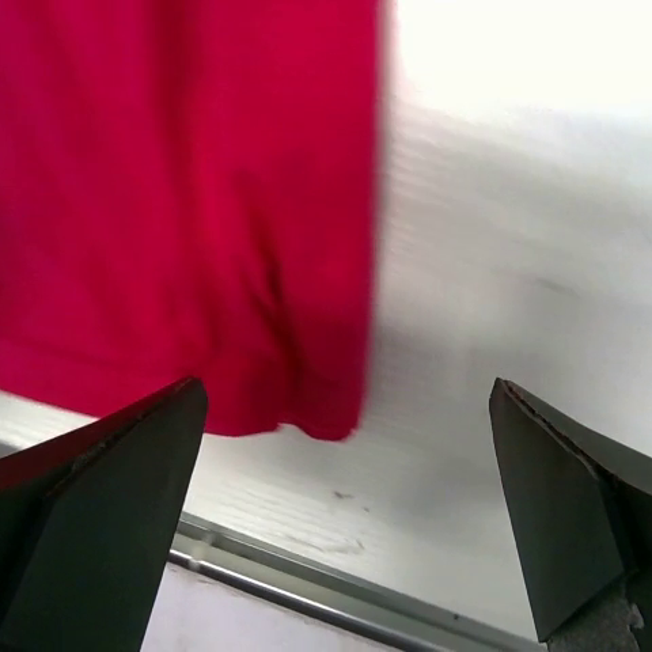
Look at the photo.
For the red cloth at (156,163), what's the left/right correction for the gripper, in cm? Answer in a sentence.

The lateral offset of the red cloth at (156,163) from the gripper fingertips is 6.4 cm to the left.

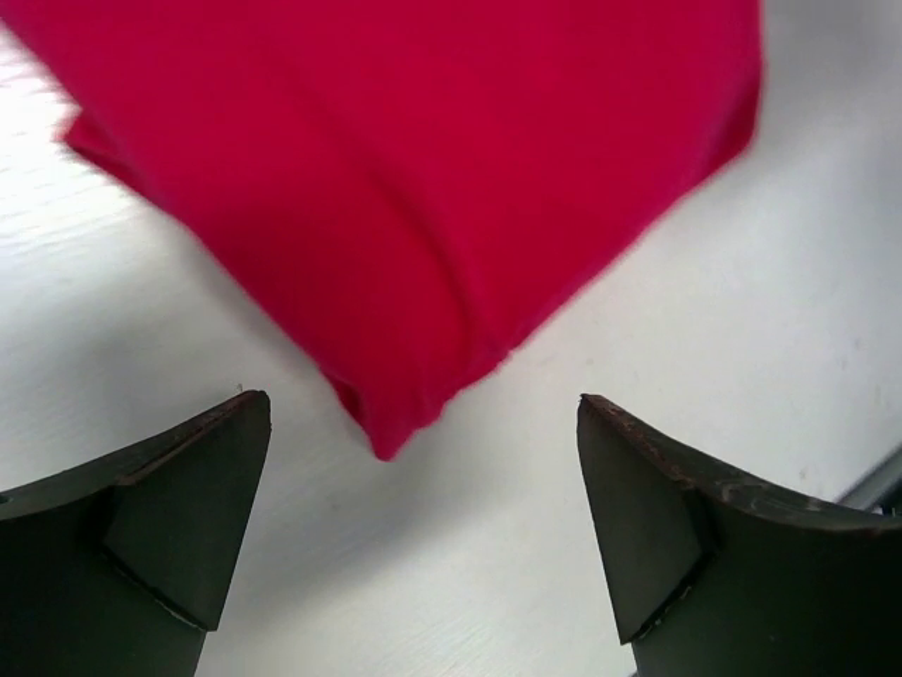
For the red cloth at (412,172), what's the left/right correction for the gripper, in cm? Answer in a sentence.

The lateral offset of the red cloth at (412,172) from the gripper fingertips is 0.4 cm to the left.

